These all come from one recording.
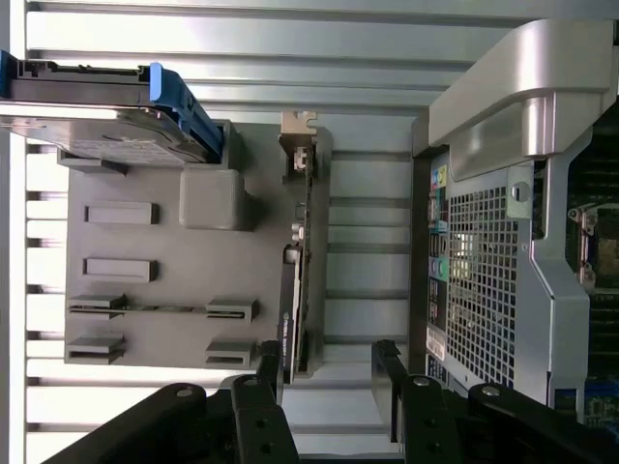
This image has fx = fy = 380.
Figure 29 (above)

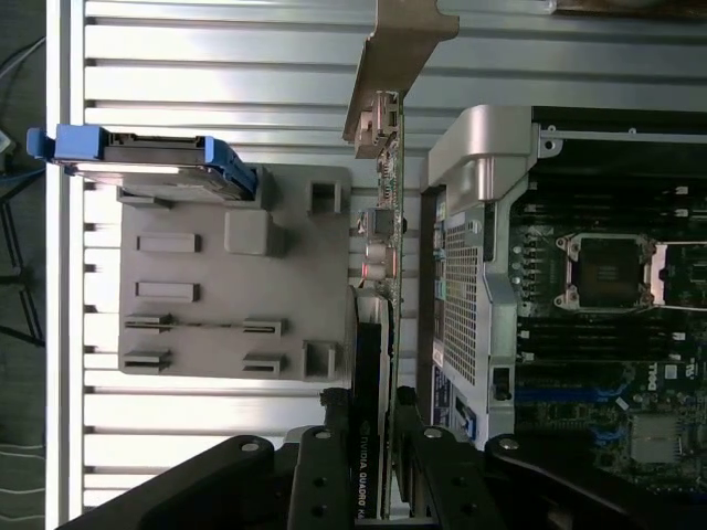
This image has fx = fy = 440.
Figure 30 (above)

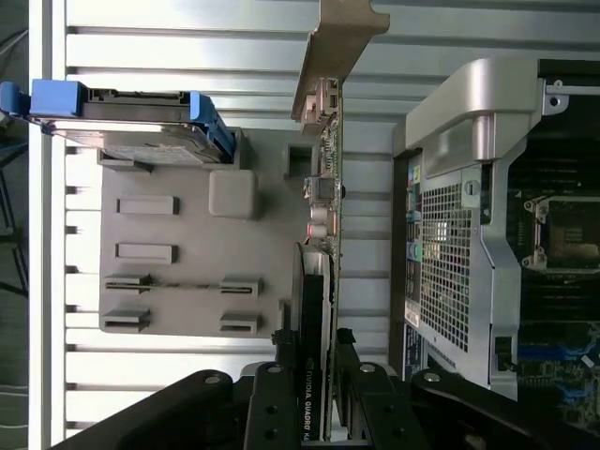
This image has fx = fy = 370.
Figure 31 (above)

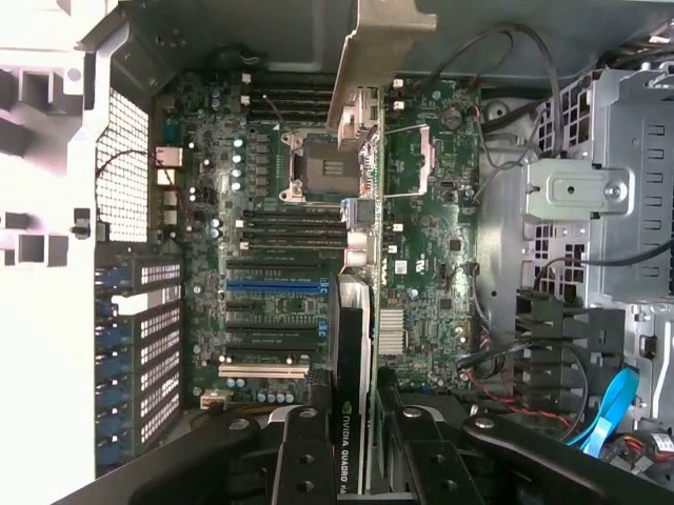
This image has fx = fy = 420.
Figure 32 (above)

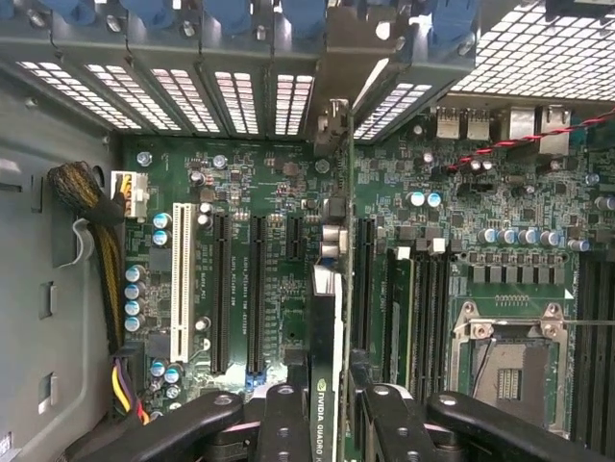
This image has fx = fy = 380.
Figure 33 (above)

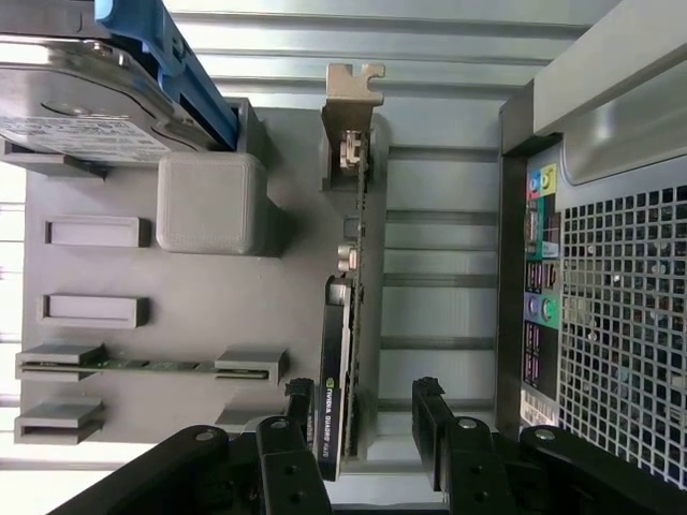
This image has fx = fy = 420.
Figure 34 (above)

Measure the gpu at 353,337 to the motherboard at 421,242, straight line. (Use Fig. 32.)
Roughly 29 cm in a straight line.
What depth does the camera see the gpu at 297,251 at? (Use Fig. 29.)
25 cm.
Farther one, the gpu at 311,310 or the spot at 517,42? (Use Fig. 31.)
The spot at 517,42 is further.
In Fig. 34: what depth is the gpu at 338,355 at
It's 18 cm away.
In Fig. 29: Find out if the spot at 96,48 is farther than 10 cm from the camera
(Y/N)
Y
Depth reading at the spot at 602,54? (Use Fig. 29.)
Depth: 16 cm.
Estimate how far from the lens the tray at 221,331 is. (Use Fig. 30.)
Looks like 42 cm.
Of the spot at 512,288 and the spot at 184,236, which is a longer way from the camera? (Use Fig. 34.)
The spot at 512,288 is further away.
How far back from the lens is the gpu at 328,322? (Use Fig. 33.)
15 cm from the camera.
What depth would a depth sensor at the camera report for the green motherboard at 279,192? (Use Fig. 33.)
Close to 22 cm.
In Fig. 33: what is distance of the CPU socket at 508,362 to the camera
About 23 cm from the camera.
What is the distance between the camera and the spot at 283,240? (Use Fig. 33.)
It's about 22 cm away.
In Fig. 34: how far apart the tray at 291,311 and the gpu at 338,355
Roughly 8 cm.
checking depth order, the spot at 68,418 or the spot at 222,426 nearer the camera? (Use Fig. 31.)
Pretty sure it's the spot at 222,426.
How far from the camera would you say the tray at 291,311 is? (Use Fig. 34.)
That's 26 cm.
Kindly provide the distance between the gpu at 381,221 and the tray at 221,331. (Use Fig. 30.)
approx 31 cm
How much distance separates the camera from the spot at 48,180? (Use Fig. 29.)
Somewhere near 32 cm.
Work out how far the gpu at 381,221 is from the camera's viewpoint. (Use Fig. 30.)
Somewhere near 15 cm.
